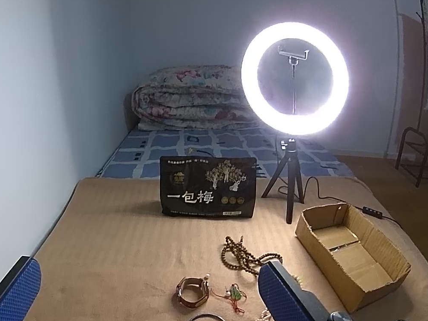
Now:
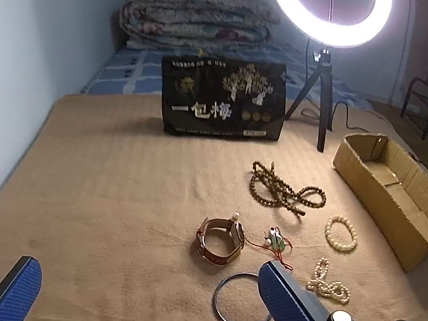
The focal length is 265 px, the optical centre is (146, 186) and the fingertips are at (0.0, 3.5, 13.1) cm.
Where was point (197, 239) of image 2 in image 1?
[177, 291]
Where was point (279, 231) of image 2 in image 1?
[238, 286]
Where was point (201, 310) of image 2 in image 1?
out of view
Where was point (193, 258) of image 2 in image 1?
[173, 303]
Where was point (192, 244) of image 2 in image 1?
[173, 295]
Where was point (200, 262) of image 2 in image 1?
[177, 306]
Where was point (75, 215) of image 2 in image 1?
[91, 273]
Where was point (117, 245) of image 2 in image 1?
[121, 294]
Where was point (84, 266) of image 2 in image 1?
[98, 306]
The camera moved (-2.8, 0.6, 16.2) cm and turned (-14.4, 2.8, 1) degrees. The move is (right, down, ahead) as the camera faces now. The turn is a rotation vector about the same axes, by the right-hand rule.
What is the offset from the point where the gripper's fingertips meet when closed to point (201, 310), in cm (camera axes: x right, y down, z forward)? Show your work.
Match in image 1: out of view, so can't triangulate
Depth by eye ≈ 25.3 cm
Right of the camera ≈ 5.8 cm
Down from the camera ≈ 13.2 cm
Offset = (right, down, depth) − fingertips = (5.8, 13.2, 25.3) − (0.0, 3.5, 13.1) = (5.8, 9.7, 12.2) cm
Is that point where the fingertips would close? no
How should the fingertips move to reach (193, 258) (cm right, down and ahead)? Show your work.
Match in image 1: (173, 303)
Lens distortion: large, but it mostly cancels out here
Without the rotation = (173, 303) rotated by (14.4, -2.8, -1) degrees = (160, 229)
Shift in x = 160 − 193 = -33 px
Pixels from centre = 160 − 146 = 14 px
Depth = (focal length × move right − pixels from centre × move ahead) / shift = (265 × (-2.8) − 14 × 16.2) / (-33) = (-742 − 226.8) / (-33) = -968.8 / (-33) = 29.4 cm
Right of the camera ≈ 5.4 cm
Down from the camera ≈ 8.4 cm
Offset = (right, down, depth) − fingertips = (5.4, 8.4, 29.4) − (0.0, 3.5, 13.1) = (5.4, 4.9, 16.3) cm
Is that point where the fingertips would close? no
